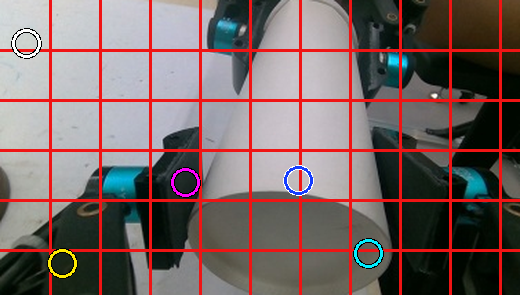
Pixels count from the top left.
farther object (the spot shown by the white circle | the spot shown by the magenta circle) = The spot shown by the white circle.
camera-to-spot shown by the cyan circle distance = 7.6 cm.
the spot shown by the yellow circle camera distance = 5.3 cm.
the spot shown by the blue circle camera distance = 6.9 cm.
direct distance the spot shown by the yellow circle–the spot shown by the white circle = 36.8 cm.
